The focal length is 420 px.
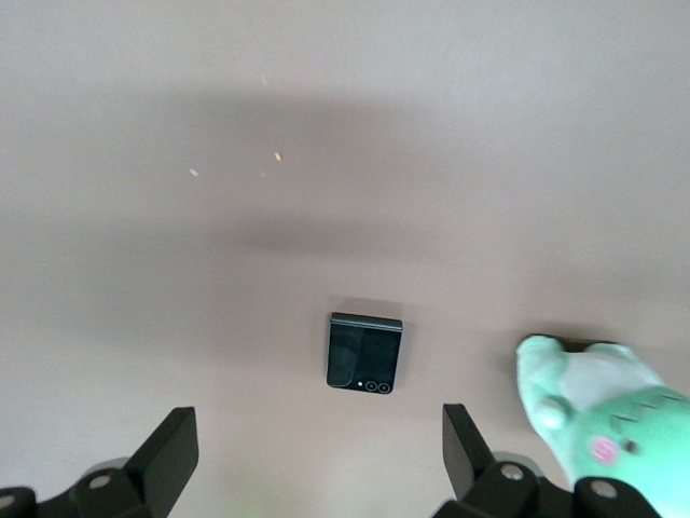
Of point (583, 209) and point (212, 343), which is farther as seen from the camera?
point (212, 343)

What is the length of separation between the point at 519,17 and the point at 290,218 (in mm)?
236

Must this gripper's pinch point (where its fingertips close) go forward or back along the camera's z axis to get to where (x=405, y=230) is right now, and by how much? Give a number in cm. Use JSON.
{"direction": "forward", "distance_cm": 20.6}

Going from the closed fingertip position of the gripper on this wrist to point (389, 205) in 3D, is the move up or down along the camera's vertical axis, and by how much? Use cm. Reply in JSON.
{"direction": "up", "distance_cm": 10.8}

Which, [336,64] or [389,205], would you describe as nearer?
[336,64]

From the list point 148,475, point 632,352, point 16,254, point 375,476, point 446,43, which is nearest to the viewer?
point 148,475

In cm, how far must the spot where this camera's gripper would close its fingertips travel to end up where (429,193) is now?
23.7

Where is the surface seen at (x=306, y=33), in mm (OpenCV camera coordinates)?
(-31, -173, 316)

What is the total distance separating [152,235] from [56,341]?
194 mm

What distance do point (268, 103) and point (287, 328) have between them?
0.216 metres

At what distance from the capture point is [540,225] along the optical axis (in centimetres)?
35.4

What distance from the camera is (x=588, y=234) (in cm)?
35.3

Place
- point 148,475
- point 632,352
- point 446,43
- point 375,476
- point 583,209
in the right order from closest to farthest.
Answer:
point 148,475, point 446,43, point 583,209, point 632,352, point 375,476

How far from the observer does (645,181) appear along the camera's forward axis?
1.084ft

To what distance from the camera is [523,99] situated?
1.041 feet

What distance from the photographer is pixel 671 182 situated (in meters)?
0.329

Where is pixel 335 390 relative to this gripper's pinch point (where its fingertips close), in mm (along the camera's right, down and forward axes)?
(-2, 80, 286)

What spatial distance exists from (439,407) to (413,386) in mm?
38

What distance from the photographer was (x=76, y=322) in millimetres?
453

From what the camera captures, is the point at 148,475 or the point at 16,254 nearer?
the point at 148,475

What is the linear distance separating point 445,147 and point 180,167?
231 mm

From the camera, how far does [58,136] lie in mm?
371

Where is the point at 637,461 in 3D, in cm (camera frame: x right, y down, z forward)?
(17.7, 12.2, 25.2)

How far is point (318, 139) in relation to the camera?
34.7 cm

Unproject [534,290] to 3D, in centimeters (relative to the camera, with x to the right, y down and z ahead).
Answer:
(17.0, 2.7, 37.8)

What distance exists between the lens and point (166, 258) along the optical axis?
16.10 inches

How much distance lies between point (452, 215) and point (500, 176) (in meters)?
0.050
